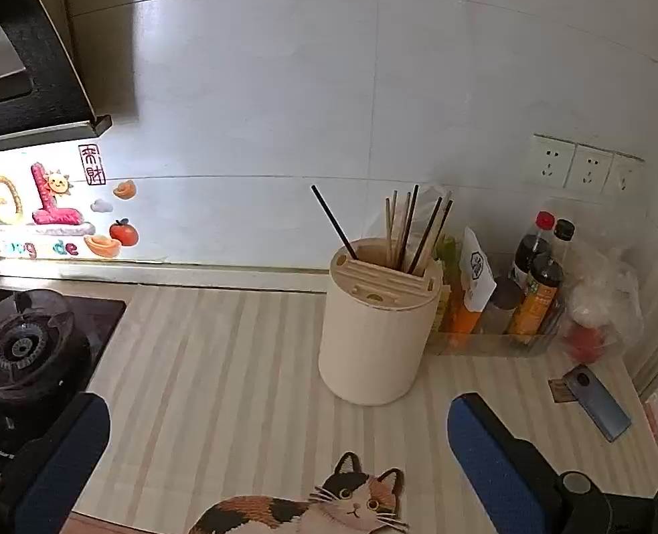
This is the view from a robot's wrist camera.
Q: How far away does the spot at (177,253) sit from the point where this was shot? No need to be exact. Don't use digits.
A: seventy-two centimetres
Q: camera to the spot at (405,209) distance pls
No need to be exact. Don't use digits.
A: sixty-two centimetres
Q: how far is the spot at (228,170) from the spot at (405,209) in real life
No need to be exact. Don't use digits.
A: twenty-eight centimetres
